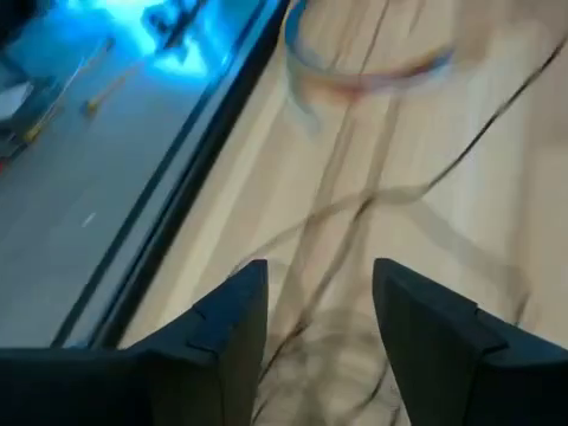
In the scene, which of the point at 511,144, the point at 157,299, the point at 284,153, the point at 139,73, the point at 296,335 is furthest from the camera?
the point at 139,73

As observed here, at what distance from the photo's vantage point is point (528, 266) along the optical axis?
263 millimetres

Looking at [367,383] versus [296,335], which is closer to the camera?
[367,383]

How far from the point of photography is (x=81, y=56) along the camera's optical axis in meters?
3.154

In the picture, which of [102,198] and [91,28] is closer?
[102,198]

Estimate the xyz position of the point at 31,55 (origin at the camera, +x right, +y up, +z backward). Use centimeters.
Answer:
(-231.5, 144.7, -346.3)

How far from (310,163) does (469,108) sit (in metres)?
0.157

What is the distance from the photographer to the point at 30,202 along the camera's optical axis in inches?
85.52

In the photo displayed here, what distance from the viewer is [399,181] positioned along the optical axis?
341mm

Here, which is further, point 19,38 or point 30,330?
point 19,38

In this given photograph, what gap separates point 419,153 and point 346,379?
8.14 inches

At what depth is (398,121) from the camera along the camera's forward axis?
381 millimetres

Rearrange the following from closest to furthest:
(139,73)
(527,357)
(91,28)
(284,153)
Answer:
(527,357) → (284,153) → (139,73) → (91,28)

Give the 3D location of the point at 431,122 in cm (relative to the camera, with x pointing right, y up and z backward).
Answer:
(14.0, 8.6, -36.5)

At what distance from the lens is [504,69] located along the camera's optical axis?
1.211ft

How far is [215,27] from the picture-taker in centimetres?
257.8

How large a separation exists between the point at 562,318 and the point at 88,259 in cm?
181.5

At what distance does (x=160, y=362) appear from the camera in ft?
0.130

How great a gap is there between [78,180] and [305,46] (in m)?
1.985

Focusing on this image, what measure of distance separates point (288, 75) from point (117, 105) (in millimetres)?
2300

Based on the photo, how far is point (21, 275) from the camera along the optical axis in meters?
1.819

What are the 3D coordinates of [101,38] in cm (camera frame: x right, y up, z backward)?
(-154.6, 147.5, -321.0)

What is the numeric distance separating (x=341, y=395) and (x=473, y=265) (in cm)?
13.2
